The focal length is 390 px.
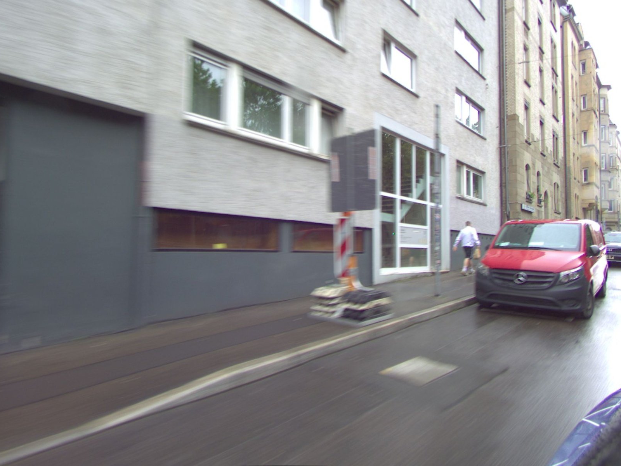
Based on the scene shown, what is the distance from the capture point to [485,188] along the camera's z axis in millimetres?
17357

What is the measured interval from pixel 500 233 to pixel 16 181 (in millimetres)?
8893

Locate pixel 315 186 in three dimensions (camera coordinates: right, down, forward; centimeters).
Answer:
(9, -101, 868)

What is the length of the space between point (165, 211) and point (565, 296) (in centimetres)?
693

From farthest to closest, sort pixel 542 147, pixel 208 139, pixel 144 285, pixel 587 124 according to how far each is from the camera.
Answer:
pixel 587 124 > pixel 542 147 > pixel 208 139 > pixel 144 285

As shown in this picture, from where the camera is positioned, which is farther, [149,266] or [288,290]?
[288,290]

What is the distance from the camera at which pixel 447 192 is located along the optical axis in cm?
1407

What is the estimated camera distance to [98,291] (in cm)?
514

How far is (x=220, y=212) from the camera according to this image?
6.76m

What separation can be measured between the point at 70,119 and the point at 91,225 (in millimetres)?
1378

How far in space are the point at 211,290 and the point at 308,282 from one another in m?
2.53

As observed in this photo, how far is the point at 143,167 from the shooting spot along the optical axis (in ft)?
18.4

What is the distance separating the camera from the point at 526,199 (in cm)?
2192

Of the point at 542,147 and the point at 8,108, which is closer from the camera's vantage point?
the point at 8,108

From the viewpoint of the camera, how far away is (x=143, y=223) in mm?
5583

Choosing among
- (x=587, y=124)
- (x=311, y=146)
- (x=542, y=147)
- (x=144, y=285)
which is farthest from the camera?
(x=587, y=124)

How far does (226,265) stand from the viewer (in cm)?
688

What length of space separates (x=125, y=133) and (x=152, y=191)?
90cm

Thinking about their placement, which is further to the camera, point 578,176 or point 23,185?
point 578,176

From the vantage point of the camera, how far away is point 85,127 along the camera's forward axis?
506 centimetres

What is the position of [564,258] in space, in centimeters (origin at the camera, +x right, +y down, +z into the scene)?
(455, 43, 726)

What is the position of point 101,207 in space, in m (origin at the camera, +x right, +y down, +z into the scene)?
(-2.91, -0.35, 5.19)

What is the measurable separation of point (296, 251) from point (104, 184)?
13.6ft
